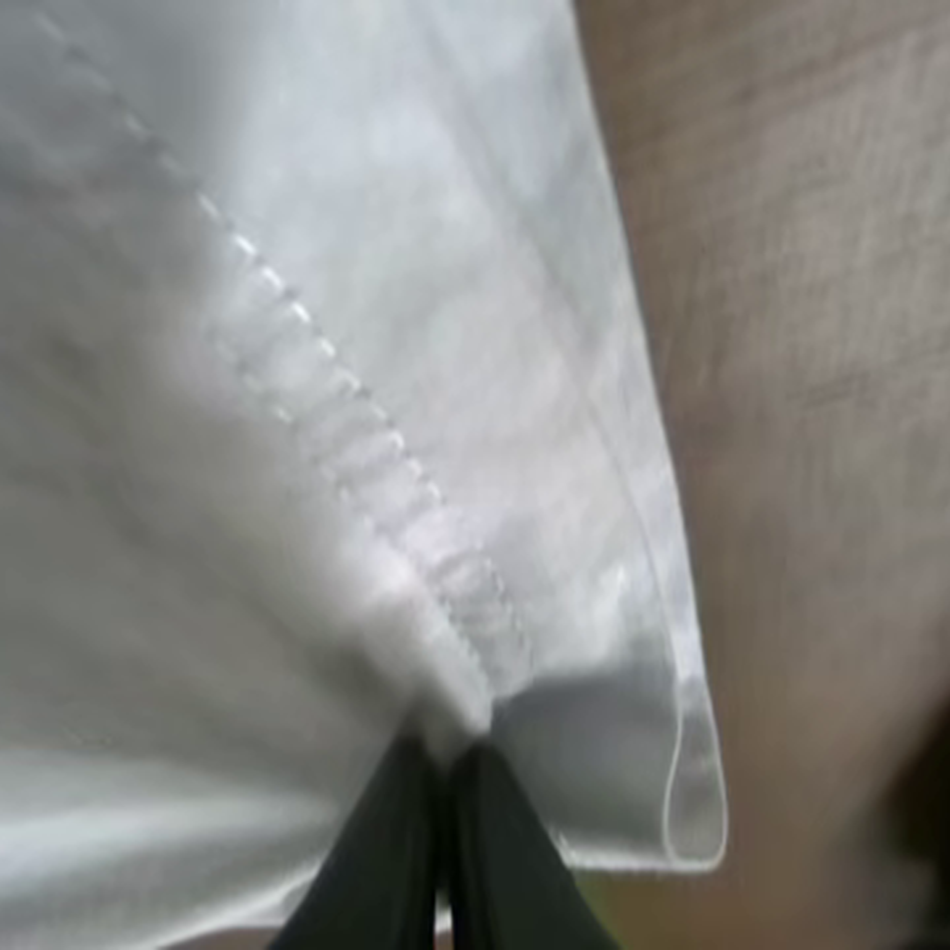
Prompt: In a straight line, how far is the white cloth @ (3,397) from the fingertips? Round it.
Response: 0.06 m from the fingertips.

